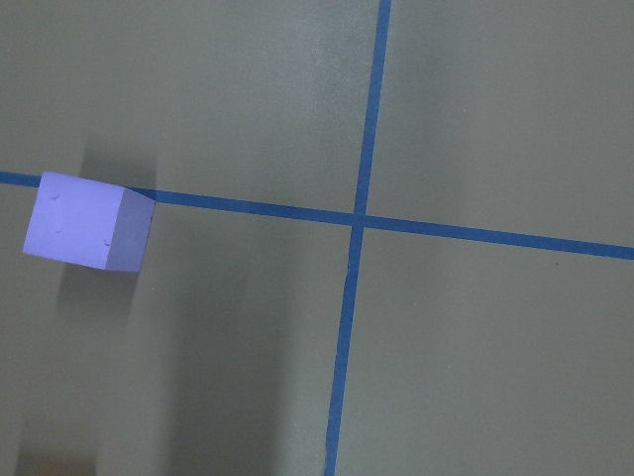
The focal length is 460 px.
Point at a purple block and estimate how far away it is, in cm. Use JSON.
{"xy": [91, 223], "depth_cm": 32.1}
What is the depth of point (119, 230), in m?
0.328
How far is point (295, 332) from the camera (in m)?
0.370
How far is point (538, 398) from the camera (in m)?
0.363
